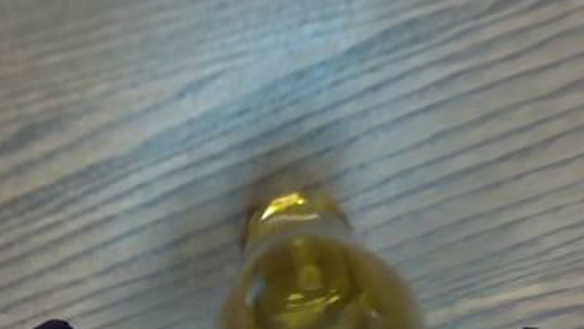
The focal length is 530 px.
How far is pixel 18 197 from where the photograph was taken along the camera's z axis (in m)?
0.218

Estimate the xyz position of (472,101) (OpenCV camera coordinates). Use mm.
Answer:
(75, -26, 219)

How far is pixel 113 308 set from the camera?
0.220 m

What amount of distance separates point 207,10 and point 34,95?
0.079 m

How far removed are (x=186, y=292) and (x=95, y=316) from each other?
3.9cm

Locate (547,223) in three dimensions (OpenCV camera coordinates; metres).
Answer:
(0.107, 0.025, 0.221)

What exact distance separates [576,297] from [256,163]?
0.482ft

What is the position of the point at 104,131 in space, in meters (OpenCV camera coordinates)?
(-0.077, -0.014, 0.218)

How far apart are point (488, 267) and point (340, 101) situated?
0.306 feet

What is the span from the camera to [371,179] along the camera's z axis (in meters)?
0.220

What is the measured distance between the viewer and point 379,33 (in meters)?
0.218

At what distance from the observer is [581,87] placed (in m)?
0.220

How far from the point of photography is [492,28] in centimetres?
21.9

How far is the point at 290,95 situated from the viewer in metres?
0.219

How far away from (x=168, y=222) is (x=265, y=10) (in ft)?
0.315

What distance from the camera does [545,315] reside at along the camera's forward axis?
8.74 inches

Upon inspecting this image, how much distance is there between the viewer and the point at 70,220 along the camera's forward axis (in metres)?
0.219

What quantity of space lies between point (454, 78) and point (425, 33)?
2.2 centimetres
